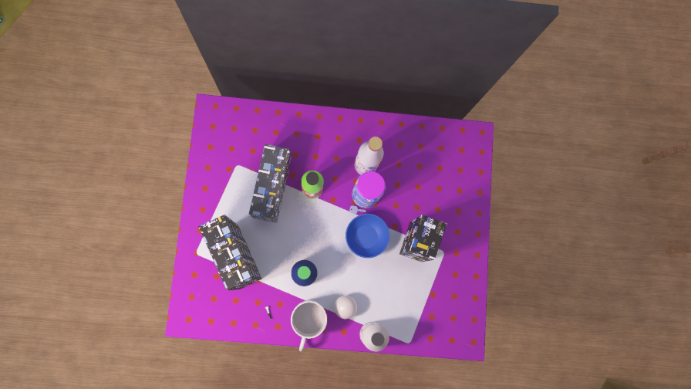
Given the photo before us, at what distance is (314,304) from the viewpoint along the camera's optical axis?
1.391m

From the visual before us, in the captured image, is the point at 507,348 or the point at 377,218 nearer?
the point at 377,218

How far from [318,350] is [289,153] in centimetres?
102.1

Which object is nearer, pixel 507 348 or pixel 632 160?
pixel 507 348

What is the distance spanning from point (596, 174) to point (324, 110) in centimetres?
137.2

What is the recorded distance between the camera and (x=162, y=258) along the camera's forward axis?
213.2cm

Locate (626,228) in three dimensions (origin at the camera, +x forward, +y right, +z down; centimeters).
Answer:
(225.9, 115.1, 13.7)

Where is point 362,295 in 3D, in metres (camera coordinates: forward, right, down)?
(1.406, 0.044, 0.256)

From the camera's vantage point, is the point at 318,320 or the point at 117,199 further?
the point at 117,199

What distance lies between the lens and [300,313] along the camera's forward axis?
138.6 cm

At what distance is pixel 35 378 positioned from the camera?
2.037 meters

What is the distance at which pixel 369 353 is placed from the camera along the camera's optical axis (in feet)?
6.957

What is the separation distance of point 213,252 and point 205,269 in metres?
0.231

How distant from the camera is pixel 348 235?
4.608ft

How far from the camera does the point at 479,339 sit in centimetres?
140.6

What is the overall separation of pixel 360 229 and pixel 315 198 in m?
0.143

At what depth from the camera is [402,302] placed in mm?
1409
